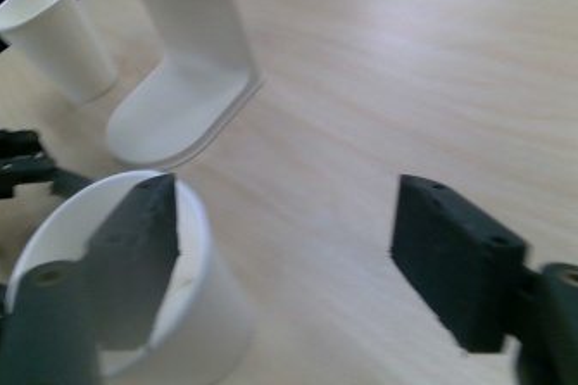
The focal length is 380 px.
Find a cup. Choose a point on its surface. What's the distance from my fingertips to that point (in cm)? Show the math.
Where the fingertips would meet: at (282, 199), depth ≈ 11.2 cm
Cup: at (38, 21), depth ≈ 29.2 cm
Forward = object depth − fingertip depth = 29.2 − 11.2 = 18.0 cm
Right of the fingertips ≈ -17.7 cm
Down from the fingertips ≈ -12.9 cm
Straight-line distance = √(forward² + right² + down²) = √(18.0² + (-17.7)² + (-12.9)²) = 28.3 cm
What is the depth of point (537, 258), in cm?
17.8
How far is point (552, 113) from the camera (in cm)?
22.0
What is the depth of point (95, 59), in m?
0.341
